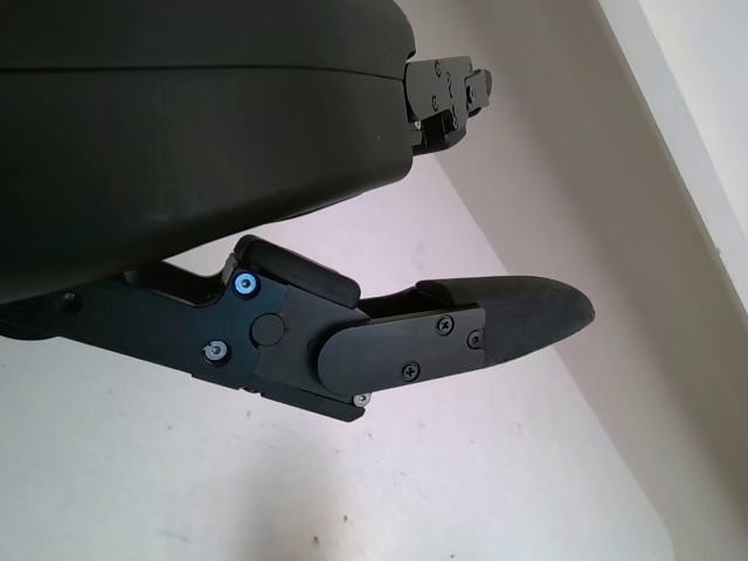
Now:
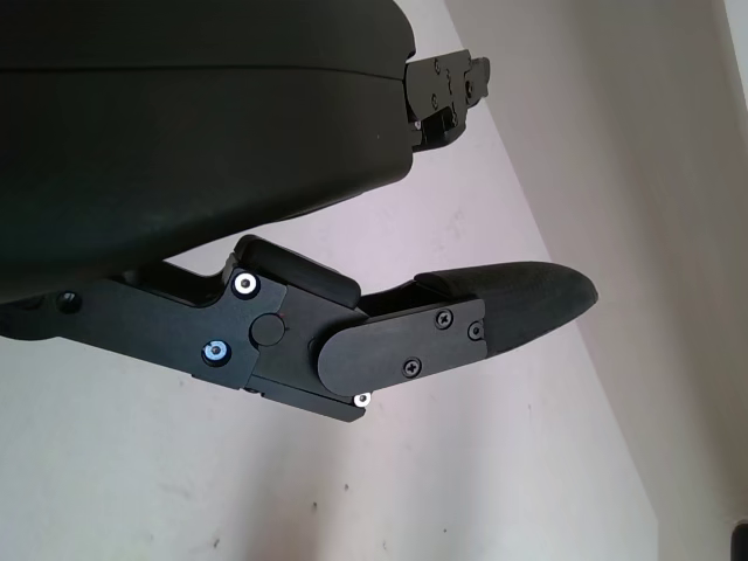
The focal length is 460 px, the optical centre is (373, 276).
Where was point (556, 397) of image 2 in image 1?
[544, 415]
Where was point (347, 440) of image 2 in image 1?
[340, 470]
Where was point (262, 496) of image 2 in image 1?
[260, 533]
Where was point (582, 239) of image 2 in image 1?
[541, 259]
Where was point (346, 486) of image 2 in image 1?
[345, 517]
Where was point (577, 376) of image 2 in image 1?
[562, 393]
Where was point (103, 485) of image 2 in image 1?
[94, 532]
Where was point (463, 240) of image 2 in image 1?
[428, 270]
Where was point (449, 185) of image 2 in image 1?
[408, 220]
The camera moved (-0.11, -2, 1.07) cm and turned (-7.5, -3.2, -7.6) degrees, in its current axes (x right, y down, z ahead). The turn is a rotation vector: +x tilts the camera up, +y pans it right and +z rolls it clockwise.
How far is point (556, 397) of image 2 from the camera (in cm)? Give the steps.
Match in image 1: (544, 415)
Lens distortion: small
With the camera's turn undone = (544, 415) rotated by (7.5, 3.2, 7.6) degrees = (552, 376)
Disparity in y = 376 - 397 = -21 px
Pixels from centre = 376 - 276 = 100 px
Depth = (focal length × move down - pixels from centre × move ahead) / disparity = (460 × (-2) - 100 × 1.07) / (-21) = (-920 - 107) / (-21) = -1027 / (-21) = 48.9 cm
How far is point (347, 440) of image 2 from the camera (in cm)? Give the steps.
Match in image 1: (340, 470)
Lens distortion: small
With the camera's turn undone = (340, 470) rotated by (7.5, 3.2, 7.6) degrees = (346, 398)
Disparity in y = 398 - 440 = -42 px
Pixels from centre = 398 - 276 = 122 px
Depth = (focal length × move down - pixels from centre × move ahead) / disparity = (460 × (-2) - 122 × 1.07) / (-42) = (-920 - 130.54) / (-42) = -1050.54 / (-42) = 25.0 cm
